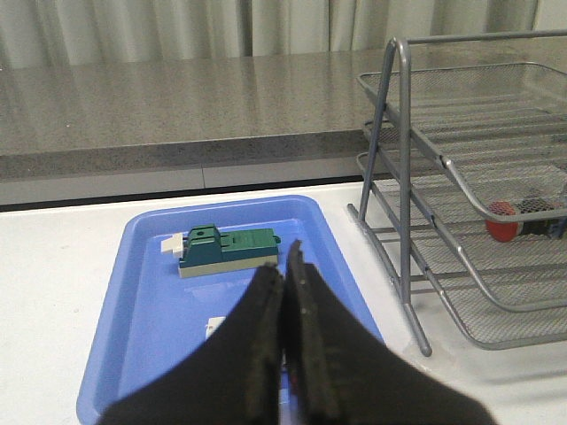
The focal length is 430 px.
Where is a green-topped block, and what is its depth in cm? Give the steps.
Location: (209, 251)
Opposite edges: (173, 254), (279, 239)
Apparent size = sqrt((279 - 173)**2 + (254 - 239)**2) = 107 px
Real size ~ 13.1 cm
Depth = focal length * real size / apparent size = 430 * 13.1 / 107 = 52.6 cm
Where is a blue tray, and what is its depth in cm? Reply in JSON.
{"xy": [156, 312], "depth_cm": 47.8}
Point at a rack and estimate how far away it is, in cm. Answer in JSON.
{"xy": [469, 141], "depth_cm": 47.9}
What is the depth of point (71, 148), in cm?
66.4
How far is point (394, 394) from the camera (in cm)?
6.4
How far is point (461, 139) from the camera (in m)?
0.485
